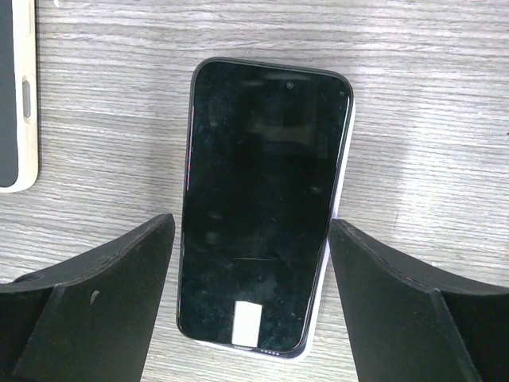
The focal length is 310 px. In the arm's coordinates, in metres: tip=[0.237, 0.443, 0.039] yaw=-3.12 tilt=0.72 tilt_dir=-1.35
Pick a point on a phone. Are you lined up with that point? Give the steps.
Phone: at (269, 135)
Going straight down, the gripper lands at: (251, 225)
Offset right in the picture ≈ 0.009 m
Offset up in the picture ≈ 0.043 m
Picture right, in the arm's axes = (cos(yaw), sin(yaw)) = (cos(-3.12), sin(-3.12)) = (-1.000, -0.022)
Picture up, in the arm's axes = (-sin(yaw), cos(yaw)) = (0.022, -1.000)
Move = offset right * picture right + offset up * picture up = 0.009 * (-1.000, -0.022) + 0.043 * (0.022, -1.000) = (-0.008, -0.043) m
New position = tip + move = (0.237, 0.443) + (-0.008, -0.043) = (0.229, 0.400) m
Distance to move = sqrt((-0.008)^2 + (-0.043)^2) = 0.044 m
Lined up (within 0.02 m)? 0.044 >= 0.02, so no
